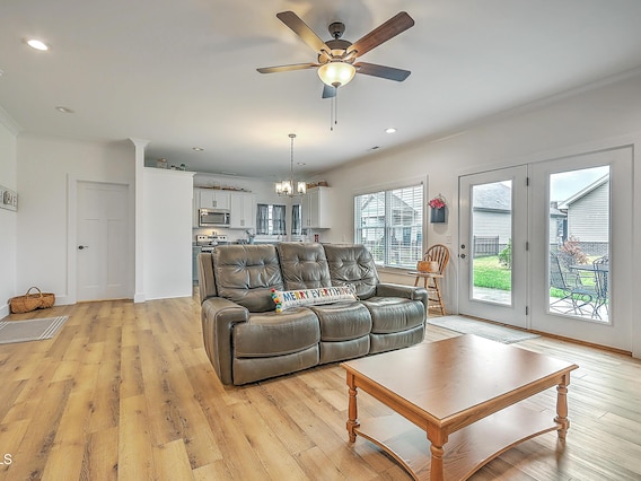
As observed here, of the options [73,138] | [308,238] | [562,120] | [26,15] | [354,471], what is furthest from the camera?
[308,238]

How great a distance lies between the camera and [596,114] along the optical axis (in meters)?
3.39

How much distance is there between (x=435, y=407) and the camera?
139 cm

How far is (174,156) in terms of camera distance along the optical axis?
621cm

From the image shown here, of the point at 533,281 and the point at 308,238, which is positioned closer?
the point at 533,281

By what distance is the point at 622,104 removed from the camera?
3223mm

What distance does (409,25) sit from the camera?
6.41 ft

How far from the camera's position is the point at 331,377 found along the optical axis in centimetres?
264

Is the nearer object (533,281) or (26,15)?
(26,15)

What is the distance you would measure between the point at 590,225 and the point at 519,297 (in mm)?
1107

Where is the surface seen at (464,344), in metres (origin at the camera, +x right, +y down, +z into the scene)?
(0.96, 0.70, 2.23)

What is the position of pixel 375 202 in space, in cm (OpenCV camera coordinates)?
(105, -73, 640)

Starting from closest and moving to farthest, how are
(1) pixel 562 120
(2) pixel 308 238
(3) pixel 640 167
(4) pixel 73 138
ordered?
(3) pixel 640 167
(1) pixel 562 120
(4) pixel 73 138
(2) pixel 308 238

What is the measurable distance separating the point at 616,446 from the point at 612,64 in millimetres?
3065

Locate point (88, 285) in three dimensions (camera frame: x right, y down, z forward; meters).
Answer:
(-3.90, 0.75, 5.48)

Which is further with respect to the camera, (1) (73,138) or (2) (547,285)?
(1) (73,138)

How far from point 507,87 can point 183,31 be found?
10.0 feet

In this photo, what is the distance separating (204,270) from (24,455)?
1634 millimetres

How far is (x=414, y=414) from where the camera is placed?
141cm

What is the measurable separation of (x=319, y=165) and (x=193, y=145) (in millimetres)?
2687

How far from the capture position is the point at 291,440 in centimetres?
181

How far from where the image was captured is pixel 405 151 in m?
5.65

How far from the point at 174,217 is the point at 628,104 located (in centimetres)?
614
